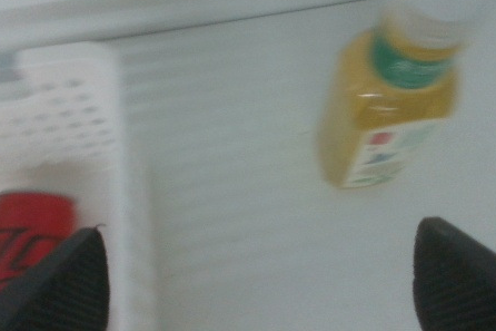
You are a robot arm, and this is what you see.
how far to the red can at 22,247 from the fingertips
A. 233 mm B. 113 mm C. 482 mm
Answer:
A
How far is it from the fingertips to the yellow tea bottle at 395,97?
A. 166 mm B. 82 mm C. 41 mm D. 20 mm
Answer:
A
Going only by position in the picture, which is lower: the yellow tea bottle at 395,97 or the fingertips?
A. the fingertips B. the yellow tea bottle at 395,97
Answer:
A
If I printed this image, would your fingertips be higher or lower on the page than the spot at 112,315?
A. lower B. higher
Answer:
B
